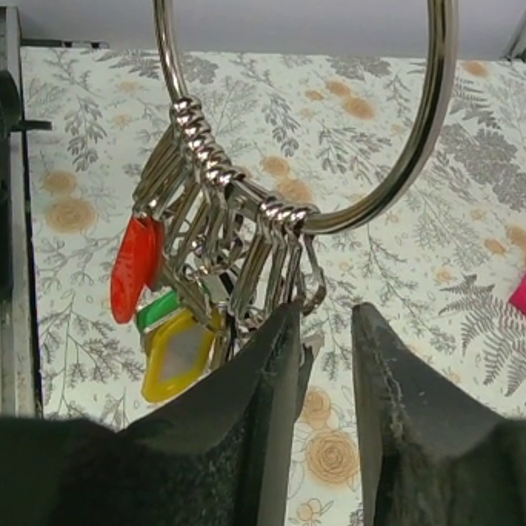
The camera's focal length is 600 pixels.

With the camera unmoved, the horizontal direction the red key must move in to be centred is right.
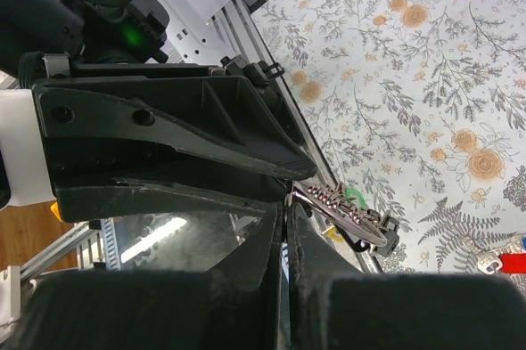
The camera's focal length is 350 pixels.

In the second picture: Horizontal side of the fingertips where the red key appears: right
